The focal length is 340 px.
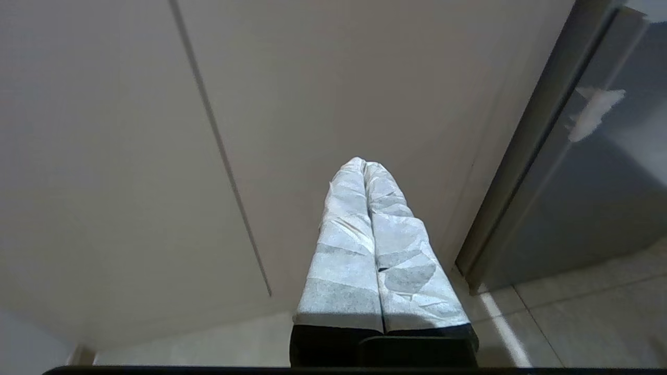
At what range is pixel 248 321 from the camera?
35.02 inches

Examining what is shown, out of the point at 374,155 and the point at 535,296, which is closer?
the point at 374,155

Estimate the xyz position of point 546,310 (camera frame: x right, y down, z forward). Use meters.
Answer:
(0.579, 0.330, 0.918)

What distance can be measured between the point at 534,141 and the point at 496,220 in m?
0.225

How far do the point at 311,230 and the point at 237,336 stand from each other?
43.3 cm

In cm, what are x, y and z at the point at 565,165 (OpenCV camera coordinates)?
(38.3, -4.0, 56.0)

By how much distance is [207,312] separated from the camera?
0.813 m

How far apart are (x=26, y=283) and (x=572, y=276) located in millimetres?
1296

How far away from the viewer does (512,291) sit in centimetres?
94.4

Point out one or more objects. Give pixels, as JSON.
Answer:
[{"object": "beige cabinet door", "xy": [338, 78]}]

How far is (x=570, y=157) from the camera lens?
0.545 meters

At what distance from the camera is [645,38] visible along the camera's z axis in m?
0.405

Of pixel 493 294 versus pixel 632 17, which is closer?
pixel 632 17

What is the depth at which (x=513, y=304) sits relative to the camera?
36.41 inches

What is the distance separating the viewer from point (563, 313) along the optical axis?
3.002 ft

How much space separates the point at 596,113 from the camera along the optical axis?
482mm

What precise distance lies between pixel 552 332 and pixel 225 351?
852 mm
